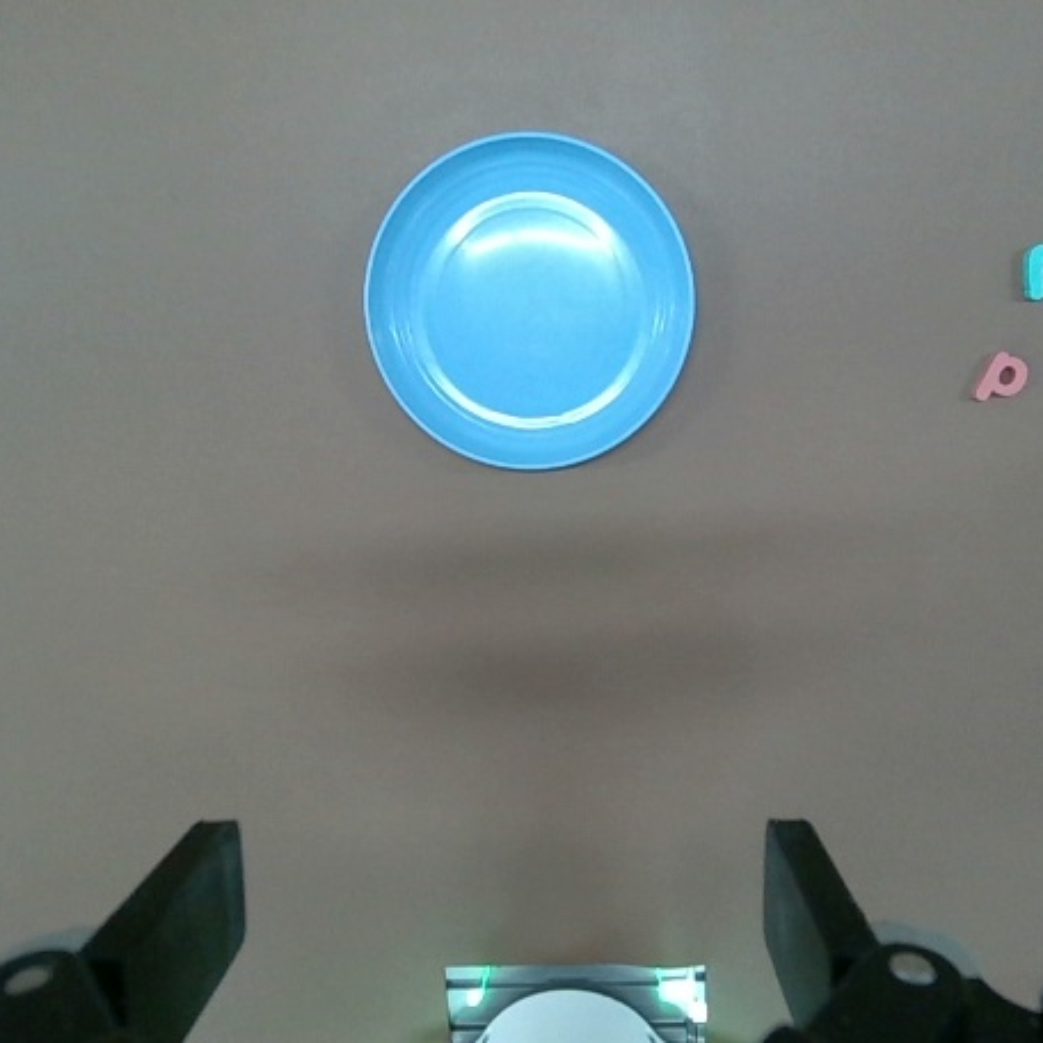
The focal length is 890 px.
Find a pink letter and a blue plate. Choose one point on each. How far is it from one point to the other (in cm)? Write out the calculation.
Pink letter: at (1005, 373), depth ≈ 55.6 cm
Blue plate: at (527, 298), depth ≈ 54.8 cm
Difference in the image plane ≈ 30.4 cm
Depth difference = 55.6 - 54.8 = 0.8 cm
Total distance = √(difference in the image plane² + depth difference²) = √(30.4² + 0.8²) = 30.4 cm
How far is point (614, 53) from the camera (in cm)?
52.3
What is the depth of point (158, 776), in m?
0.634
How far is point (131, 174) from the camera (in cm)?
54.5
